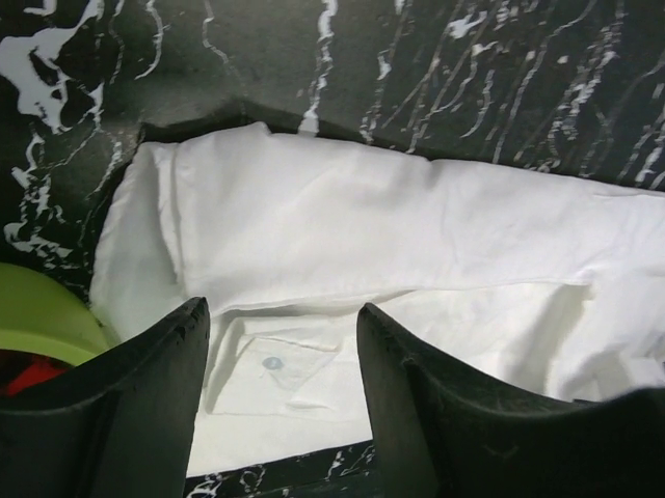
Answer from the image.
from the fingertips, is the white cloth at (557,275) under 70 centimeters away

Yes

What's the distance from my viewpoint to the small button at (272,363) (cm)?

29.9 centimeters

